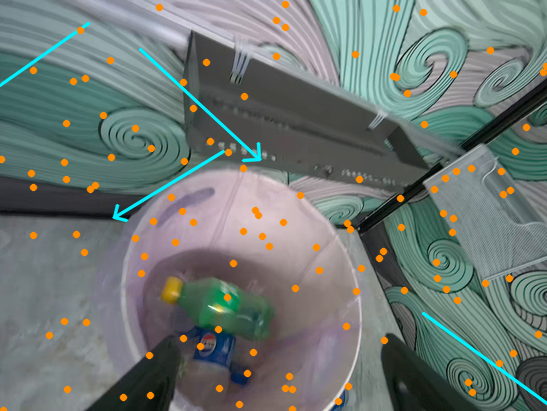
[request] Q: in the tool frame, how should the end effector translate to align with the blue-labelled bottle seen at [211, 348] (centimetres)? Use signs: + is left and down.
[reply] +9.9, +23.1
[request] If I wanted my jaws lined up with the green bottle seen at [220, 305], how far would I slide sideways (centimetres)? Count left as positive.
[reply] +8.7
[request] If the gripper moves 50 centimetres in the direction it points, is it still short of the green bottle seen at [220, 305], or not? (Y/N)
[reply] N
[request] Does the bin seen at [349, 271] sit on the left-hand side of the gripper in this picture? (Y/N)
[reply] N
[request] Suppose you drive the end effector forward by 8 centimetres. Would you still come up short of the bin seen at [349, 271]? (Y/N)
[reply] Y
